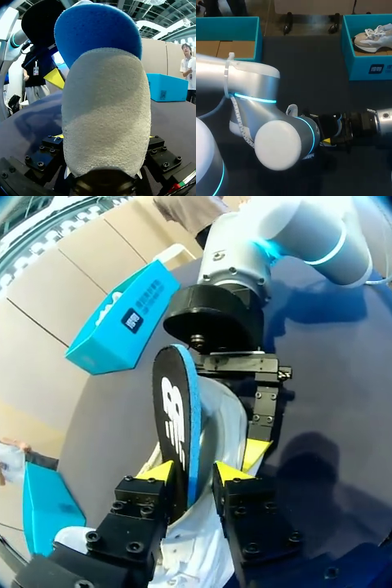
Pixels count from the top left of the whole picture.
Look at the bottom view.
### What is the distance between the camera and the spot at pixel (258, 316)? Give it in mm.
approximately 159 millimetres

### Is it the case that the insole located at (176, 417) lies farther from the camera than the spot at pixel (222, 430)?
no

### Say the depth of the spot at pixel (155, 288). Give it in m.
approximately 0.445 metres

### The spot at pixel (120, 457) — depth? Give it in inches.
approximately 11.6 inches

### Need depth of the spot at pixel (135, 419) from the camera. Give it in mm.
approximately 319 millimetres

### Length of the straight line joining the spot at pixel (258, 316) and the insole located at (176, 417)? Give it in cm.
approximately 13.4 centimetres

